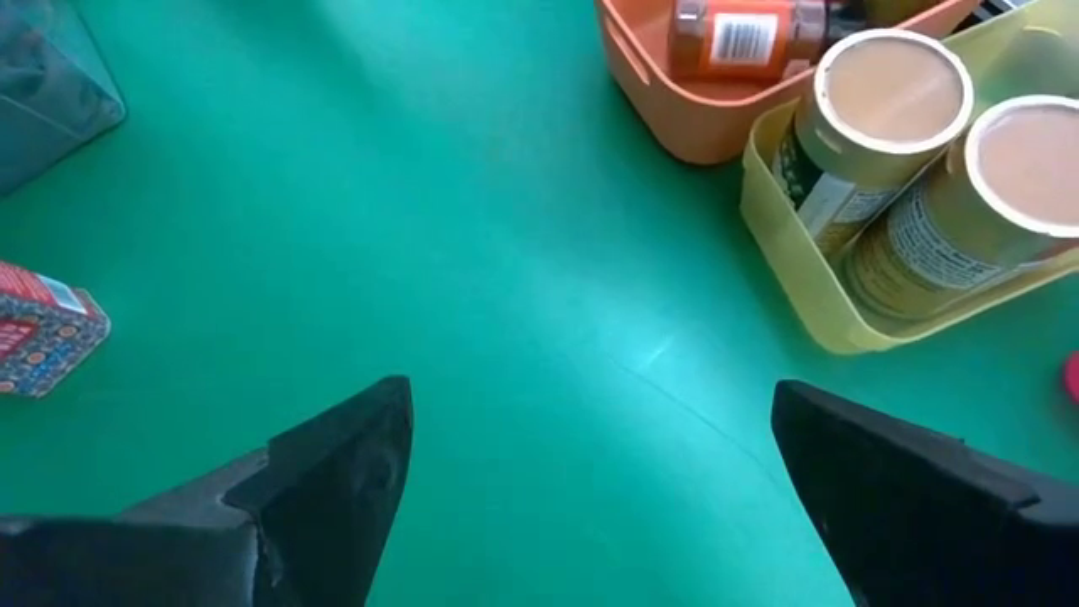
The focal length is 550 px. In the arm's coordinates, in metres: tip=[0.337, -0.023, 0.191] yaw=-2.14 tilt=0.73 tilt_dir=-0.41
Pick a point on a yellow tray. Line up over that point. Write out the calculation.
Yellow tray: pixel (833, 321)
Spot straight below the gripper: (621, 466)
Error right in the picture ≈ 0.104 m
Error up in the picture ≈ 0.063 m
Picture right, in the arm's axes = (cos(yaw), sin(yaw)) = (cos(-2.14), sin(-2.14)) = (-0.539, -0.842)
Picture up, in the arm's axes = (-sin(yaw), cos(yaw)) = (0.842, -0.539)
Move = error right * picture right + error up * picture up = 0.104 * (-0.539, -0.842) + 0.063 * (0.842, -0.539) = (-0.003, -0.122) m
New position = tip + move = (0.337, -0.023) + (-0.003, -0.122) = (0.334, -0.145) m
Distance to move = sqrt((-0.003)^2 + (-0.122)^2) = 0.122 m
Lined up already (within 0.02 m)? 0.122 >= 0.02, so no
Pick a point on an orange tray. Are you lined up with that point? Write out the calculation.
Orange tray: pixel (698, 115)
Spot straight below the gripper: (621, 466)
Error right in the picture ≈ 0.047 m
Error up in the picture ≈ 0.163 m
Picture right, in the arm's axes = (cos(yaw), sin(yaw)) = (cos(-2.14), sin(-2.14)) = (-0.539, -0.842)
Picture up, in the arm's axes = (-sin(yaw), cos(yaw)) = (0.842, -0.539)
Move = error right * picture right + error up * picture up = 0.047 * (-0.539, -0.842) + 0.163 * (0.842, -0.539) = (0.112, -0.127) m
New position = tip + move = (0.337, -0.023) + (0.112, -0.127) = (0.449, -0.150) m
Distance to move = sqrt(0.112^2 + (-0.127)^2) = 0.169 m
Lined up (within 0.02 m)? 0.169 >= 0.02, so no
